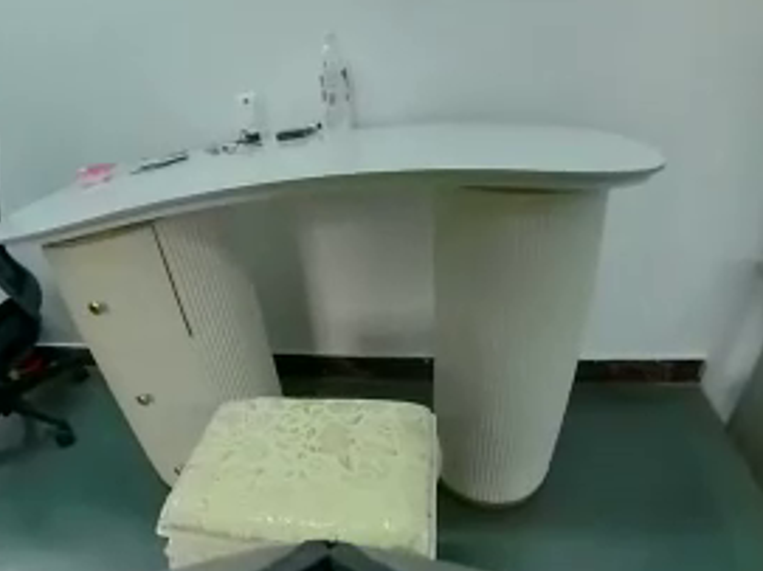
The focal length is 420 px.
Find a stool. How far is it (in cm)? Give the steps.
Position in the image: (277, 471)
Opposite edges: (176, 484), (438, 472)
Size in pixels = √((438 - 176)² + (484 - 472)²) = 262 px
Physical size ≈ 35.9 cm
Depth = focal length · physical size / size in pixels = 420 · 35.9 / 262 = 57.5 cm
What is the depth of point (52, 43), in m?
0.93
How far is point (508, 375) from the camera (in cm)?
73.4
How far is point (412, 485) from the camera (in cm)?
51.9
